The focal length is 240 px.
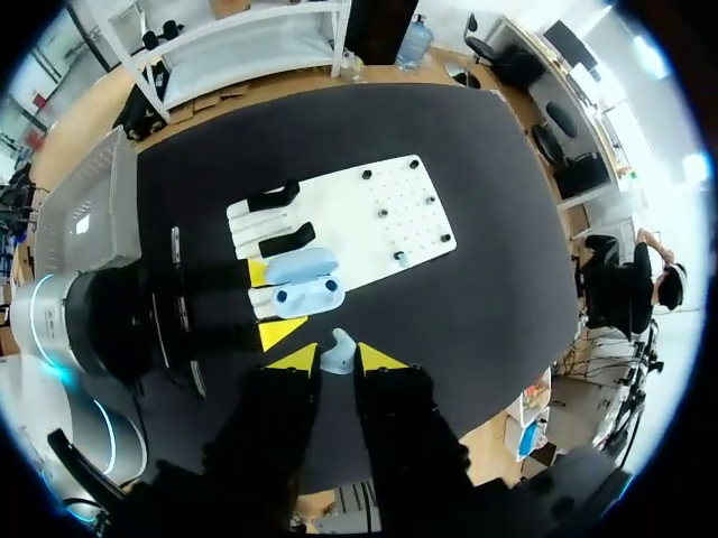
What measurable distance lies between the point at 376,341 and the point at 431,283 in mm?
112

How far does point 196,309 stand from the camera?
27.1 cm

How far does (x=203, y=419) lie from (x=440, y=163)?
555 mm

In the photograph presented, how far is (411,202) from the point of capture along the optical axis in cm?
32.6

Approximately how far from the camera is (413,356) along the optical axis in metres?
0.30

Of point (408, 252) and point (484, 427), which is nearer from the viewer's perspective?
point (408, 252)

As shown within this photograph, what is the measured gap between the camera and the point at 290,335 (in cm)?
28.6

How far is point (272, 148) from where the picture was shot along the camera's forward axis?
1.026 feet

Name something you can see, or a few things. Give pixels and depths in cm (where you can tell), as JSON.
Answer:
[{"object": "small pale earbud", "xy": [338, 346]}, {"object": "open case", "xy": [304, 295], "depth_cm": 15.4}]

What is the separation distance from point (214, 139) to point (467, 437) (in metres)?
1.70

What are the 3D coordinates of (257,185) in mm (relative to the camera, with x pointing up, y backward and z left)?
(106, -303, 122)

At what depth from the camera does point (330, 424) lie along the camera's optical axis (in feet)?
0.91

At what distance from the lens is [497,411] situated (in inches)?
12.35

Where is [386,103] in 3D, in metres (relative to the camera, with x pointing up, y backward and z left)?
(0.283, -0.352, -0.074)

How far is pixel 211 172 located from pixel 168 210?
0.09 m

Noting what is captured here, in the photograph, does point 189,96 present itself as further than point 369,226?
Yes

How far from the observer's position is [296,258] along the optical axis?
14.9 cm

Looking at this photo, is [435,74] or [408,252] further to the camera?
[435,74]
